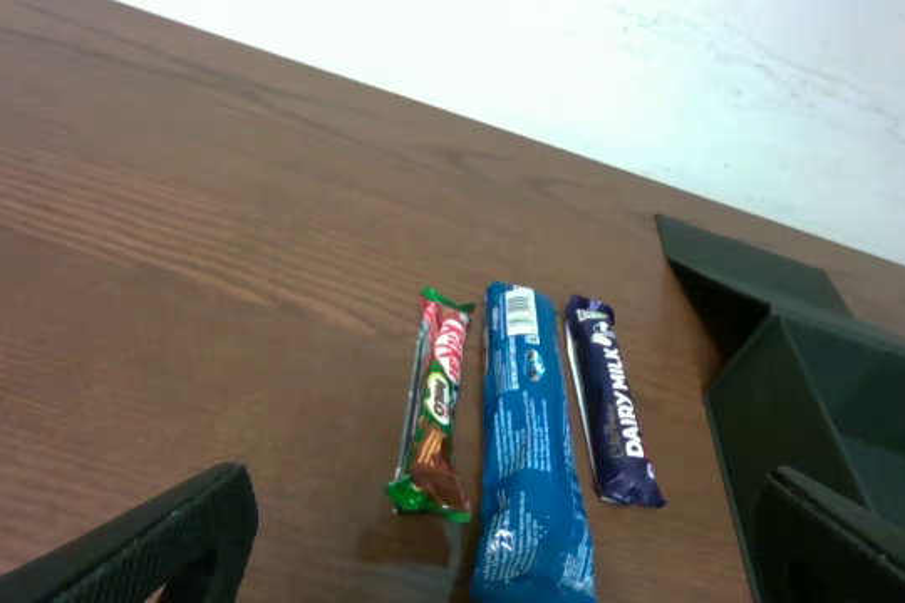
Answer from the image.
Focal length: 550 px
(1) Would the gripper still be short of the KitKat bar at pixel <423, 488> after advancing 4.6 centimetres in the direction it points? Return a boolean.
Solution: true
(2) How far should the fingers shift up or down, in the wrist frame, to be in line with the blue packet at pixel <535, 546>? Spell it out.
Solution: down eleven centimetres
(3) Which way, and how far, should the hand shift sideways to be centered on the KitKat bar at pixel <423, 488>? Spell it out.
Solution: left three centimetres
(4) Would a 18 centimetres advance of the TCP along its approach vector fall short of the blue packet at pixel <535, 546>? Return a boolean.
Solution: false
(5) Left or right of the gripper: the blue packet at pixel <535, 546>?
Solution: right
